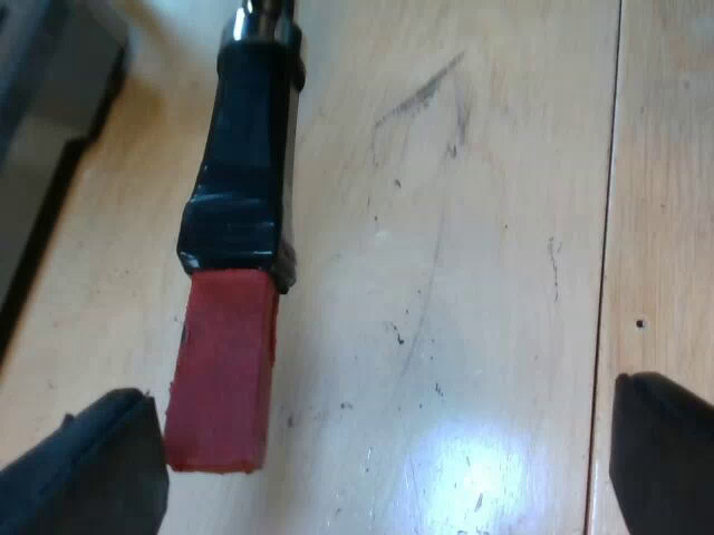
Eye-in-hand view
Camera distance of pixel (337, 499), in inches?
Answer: The camera is 10.5 in from pixel (337, 499).
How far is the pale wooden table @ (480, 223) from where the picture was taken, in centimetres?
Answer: 30.8 cm.
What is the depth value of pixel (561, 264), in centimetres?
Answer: Somewhere near 29.7 cm.
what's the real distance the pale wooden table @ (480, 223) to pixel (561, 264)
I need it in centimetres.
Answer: Roughly 4.0 cm.
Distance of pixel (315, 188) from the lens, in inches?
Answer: 12.8 in or so.
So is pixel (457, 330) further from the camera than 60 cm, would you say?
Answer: no
